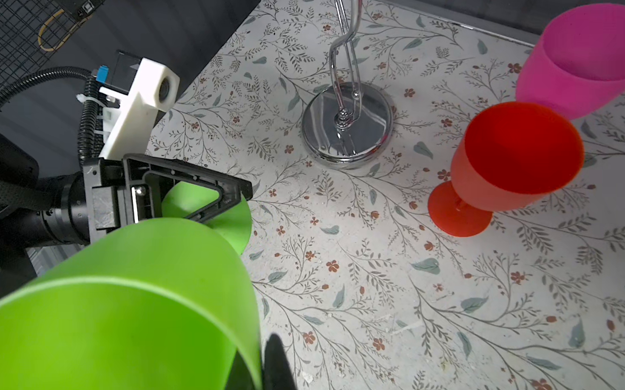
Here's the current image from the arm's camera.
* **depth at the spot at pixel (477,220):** 42.3 centimeters
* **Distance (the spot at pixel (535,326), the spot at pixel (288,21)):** 61.2 centimeters
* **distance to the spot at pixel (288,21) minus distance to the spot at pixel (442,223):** 17.1 centimeters
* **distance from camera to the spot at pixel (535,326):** 38.1 centimeters
